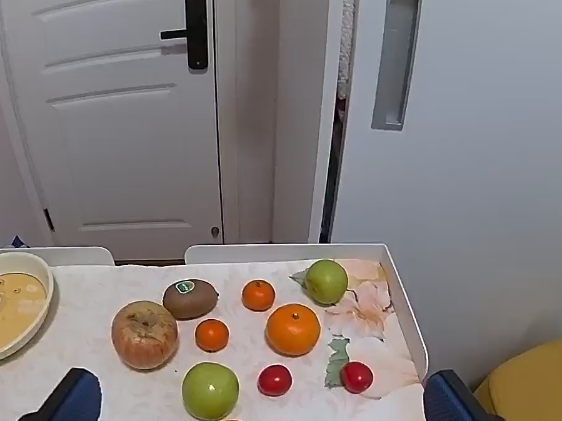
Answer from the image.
| breadth of the big orange at pixel [291, 327] | 5.8 centimetres |
| proximity winner the yellow stool at pixel [547, 391] vs the big orange at pixel [291, 327] | the big orange |
| 3D distance between the big orange at pixel [291, 327] and the green apple at pixel [211, 386] | 10.7 centimetres |
| Euclidean the yellow stool at pixel [547, 391]–the kiwi at pixel [190, 299] | 83.1 centimetres |
